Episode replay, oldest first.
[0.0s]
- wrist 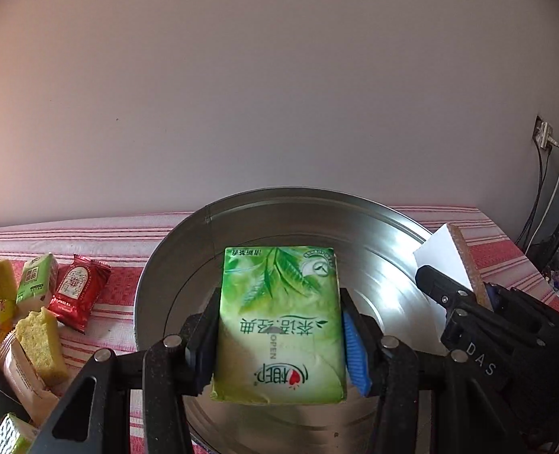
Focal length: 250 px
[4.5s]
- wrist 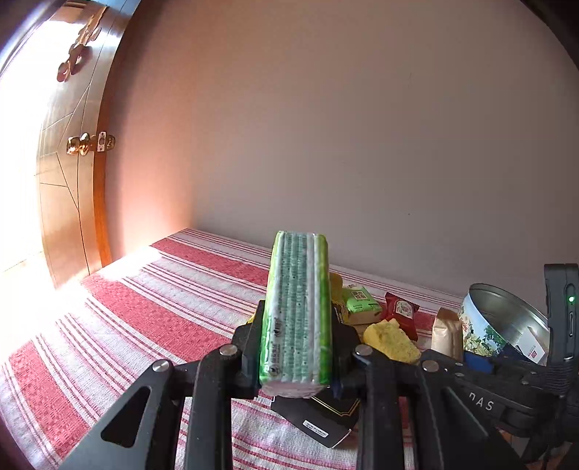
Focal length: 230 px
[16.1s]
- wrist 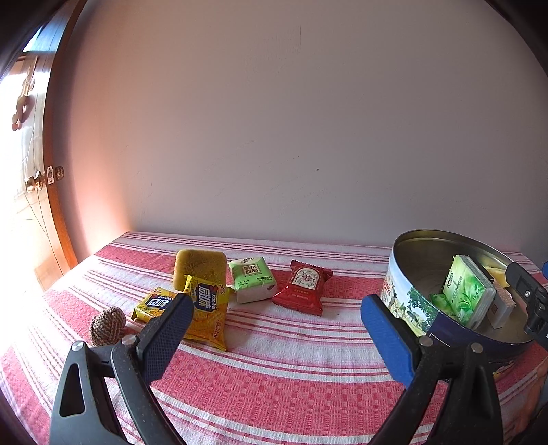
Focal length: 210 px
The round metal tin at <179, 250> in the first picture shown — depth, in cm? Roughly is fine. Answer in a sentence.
The camera is 20 cm from the round metal tin at <179, 250> in the first picture shown.
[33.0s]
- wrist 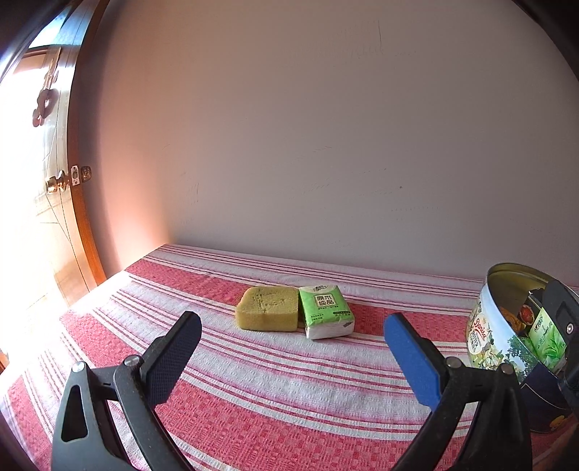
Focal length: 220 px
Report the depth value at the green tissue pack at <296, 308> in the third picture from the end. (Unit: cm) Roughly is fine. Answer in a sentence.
It's about 9 cm away.
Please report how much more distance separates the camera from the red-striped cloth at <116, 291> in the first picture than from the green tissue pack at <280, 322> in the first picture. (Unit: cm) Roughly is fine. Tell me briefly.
11 cm.
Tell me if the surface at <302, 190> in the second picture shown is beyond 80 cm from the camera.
No.
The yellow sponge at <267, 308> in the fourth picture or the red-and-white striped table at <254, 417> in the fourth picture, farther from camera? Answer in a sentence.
The yellow sponge is the farther one.
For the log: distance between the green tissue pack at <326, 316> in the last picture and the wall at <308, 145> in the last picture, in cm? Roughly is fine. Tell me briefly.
roughly 24 cm
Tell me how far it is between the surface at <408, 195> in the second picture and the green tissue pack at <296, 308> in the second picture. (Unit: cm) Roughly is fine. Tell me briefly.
Around 38 cm.
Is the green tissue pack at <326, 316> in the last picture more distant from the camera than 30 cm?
No.
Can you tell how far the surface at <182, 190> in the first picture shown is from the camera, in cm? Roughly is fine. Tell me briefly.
Approximately 31 cm.
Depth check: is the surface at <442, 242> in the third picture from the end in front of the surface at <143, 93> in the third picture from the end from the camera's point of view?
Yes.
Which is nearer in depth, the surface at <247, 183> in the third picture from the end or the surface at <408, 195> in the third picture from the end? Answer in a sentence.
The surface at <408, 195> in the third picture from the end sits closer.
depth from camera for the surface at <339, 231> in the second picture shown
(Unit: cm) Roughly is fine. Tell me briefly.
Roughly 43 cm.
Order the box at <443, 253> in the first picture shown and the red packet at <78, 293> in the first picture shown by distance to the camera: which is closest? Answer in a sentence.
It's the box.
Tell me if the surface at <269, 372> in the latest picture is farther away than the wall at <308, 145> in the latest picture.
No.
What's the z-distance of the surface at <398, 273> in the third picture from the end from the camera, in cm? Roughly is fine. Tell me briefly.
Around 42 cm.
